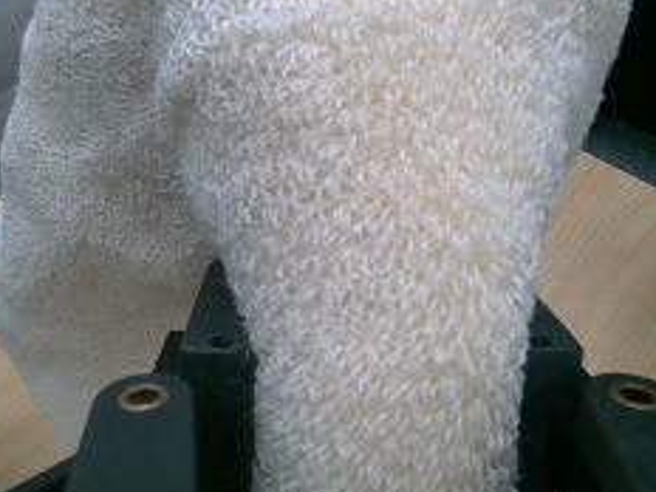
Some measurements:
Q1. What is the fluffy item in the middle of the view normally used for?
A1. Drying or wiping things.

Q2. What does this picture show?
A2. A cream-coloured, looped-pile cloth is held between the dark jaws of a gripper, with a light wood-look surface behind it.

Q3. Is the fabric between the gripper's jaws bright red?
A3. No, it's cream or off-white.

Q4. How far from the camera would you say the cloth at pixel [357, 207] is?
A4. 7.5 centimeters.

